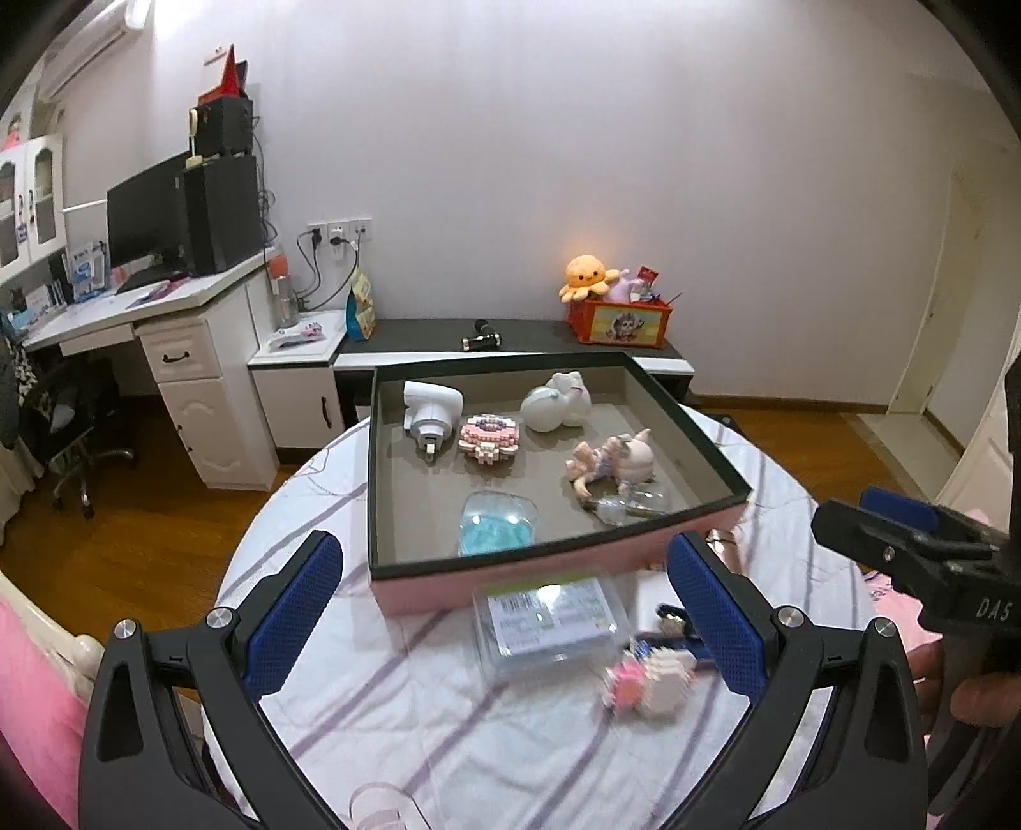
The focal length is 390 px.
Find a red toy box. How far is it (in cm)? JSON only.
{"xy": [619, 320], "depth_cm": 127.1}
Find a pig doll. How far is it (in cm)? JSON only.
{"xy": [613, 463], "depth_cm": 32.1}
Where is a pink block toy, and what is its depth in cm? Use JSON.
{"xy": [491, 438], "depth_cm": 34.0}
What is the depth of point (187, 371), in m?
0.881
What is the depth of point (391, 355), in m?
1.174
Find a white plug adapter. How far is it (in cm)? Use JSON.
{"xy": [428, 409], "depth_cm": 34.6}
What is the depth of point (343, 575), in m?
0.250
